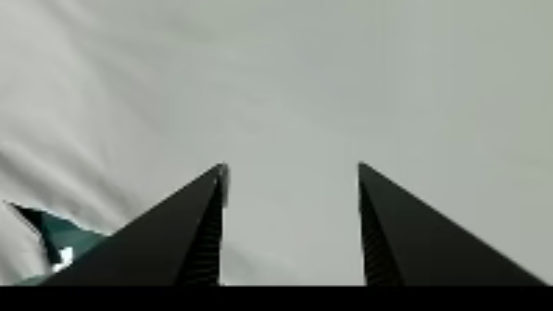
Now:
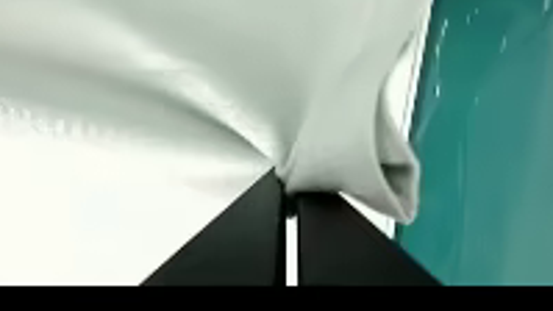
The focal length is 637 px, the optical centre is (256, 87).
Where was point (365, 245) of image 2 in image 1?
on the gripper
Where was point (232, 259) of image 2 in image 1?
on the gripper
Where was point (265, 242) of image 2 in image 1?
on the gripper
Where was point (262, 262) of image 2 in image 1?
on the gripper
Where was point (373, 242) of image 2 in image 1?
on the gripper
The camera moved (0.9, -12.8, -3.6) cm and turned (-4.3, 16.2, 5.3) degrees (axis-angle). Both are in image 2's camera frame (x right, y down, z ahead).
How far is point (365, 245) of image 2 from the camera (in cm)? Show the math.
In image 1: it moves with the camera, so can't triangulate
Depth ≈ 12.0 cm
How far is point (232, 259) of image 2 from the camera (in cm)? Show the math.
In image 1: it moves with the camera, so can't triangulate
Depth ≈ 11.3 cm
